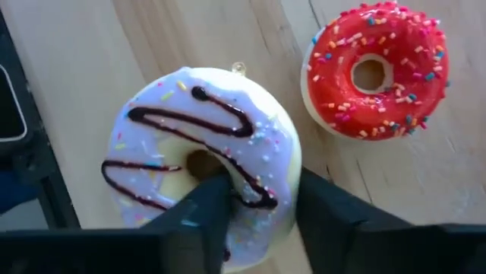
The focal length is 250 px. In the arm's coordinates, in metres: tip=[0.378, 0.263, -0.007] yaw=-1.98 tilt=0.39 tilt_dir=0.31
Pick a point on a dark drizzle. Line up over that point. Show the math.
Dark drizzle: pixel (245, 130)
Going straight down, the gripper lands at: (265, 179)
Error right in the picture ≈ -0.001 m
Error up in the picture ≈ 0.023 m
Picture right, in the arm's axes = (cos(yaw), sin(yaw)) = (cos(-1.98), sin(-1.98)) = (-0.398, -0.917)
Picture up, in the arm's axes = (-sin(yaw), cos(yaw)) = (0.917, -0.398)
Move = error right × picture right + error up × picture up = -0.001 × (-0.398, -0.917) + 0.023 × (0.917, -0.398) = (0.021, -0.008) m
Target = tip + move = (0.378, 0.263) + (0.021, -0.008) = (0.399, 0.255) m
Distance to move = √(0.021² + (-0.008)²) = 0.022 m
Already lined up (within 0.02 m)? 0.022 ≥ 0.02, so no
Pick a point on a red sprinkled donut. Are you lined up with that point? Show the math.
Red sprinkled donut: pixel (376, 72)
Going straight down, the gripper lands at: (265, 179)
Error right in the picture ≈ 0.042 m
Error up in the picture ≈ 0.044 m
Picture right, in the arm's axes = (cos(yaw), sin(yaw)) = (cos(-1.98), sin(-1.98)) = (-0.398, -0.917)
Picture up, in the arm's axes = (-sin(yaw), cos(yaw)) = (0.917, -0.398)
Move = error right × picture right + error up × picture up = 0.042 × (-0.398, -0.917) + 0.044 × (0.917, -0.398) = (0.024, -0.056) m
Target = tip + move = (0.378, 0.263) + (0.024, -0.056) = (0.402, 0.207) m
Distance to move = √(0.024² + (-0.056)²) = 0.061 m
Lined up (within 0.02 m)? 0.061 ≥ 0.02, so no
